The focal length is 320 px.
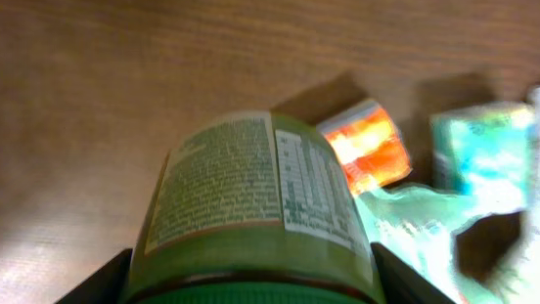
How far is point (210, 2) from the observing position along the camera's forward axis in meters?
0.20

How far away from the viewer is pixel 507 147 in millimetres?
212

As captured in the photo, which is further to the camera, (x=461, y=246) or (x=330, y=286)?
(x=461, y=246)

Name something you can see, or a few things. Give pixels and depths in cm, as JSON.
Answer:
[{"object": "bottle", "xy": [253, 200], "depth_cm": 7.0}]

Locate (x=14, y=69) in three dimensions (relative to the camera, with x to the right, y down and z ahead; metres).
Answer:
(-0.168, -0.054, 0.199)

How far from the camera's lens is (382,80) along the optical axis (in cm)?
22.2

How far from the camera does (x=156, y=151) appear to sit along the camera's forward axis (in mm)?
223

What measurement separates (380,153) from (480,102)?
90mm

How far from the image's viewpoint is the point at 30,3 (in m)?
0.19

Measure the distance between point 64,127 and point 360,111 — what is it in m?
0.20

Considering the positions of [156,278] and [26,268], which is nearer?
[156,278]

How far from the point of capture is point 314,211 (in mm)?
72

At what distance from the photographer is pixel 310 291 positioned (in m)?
0.06

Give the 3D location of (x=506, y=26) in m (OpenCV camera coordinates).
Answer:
(0.158, -0.084, 0.218)

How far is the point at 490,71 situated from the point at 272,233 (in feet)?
0.77

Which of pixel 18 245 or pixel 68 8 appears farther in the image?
pixel 18 245

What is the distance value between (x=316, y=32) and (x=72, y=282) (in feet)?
0.89

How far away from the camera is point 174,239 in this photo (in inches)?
2.62
